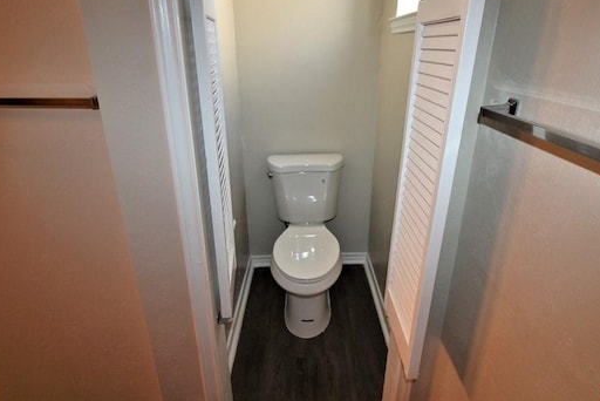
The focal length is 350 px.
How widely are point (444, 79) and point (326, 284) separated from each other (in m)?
1.22

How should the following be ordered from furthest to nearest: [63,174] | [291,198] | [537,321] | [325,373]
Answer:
1. [291,198]
2. [325,373]
3. [63,174]
4. [537,321]

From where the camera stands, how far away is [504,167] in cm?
75

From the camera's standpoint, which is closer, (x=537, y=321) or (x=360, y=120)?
(x=537, y=321)

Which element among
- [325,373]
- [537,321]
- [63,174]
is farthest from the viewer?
[325,373]

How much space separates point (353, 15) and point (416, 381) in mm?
1766

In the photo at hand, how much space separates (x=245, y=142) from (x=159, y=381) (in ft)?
4.35

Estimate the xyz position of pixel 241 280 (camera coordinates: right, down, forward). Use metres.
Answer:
(-0.33, 0.47, 2.12)

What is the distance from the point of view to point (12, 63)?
0.90m

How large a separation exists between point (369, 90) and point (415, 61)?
1.08m

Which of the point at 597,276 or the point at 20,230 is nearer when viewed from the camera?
the point at 597,276

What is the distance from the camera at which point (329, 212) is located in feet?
6.98

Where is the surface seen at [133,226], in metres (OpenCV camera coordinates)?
(-0.43, 0.07, 0.95)

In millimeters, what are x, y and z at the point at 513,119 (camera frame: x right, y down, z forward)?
(422, -160, 645)

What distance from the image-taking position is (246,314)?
2.10 meters

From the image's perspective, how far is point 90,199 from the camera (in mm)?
1039

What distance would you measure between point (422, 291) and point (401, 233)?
28 cm

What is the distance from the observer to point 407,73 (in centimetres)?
144

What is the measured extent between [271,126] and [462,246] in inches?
55.8

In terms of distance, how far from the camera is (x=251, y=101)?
203 centimetres

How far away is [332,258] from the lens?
71.8 inches

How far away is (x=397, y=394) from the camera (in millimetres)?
1256

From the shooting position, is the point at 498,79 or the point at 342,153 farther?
the point at 342,153
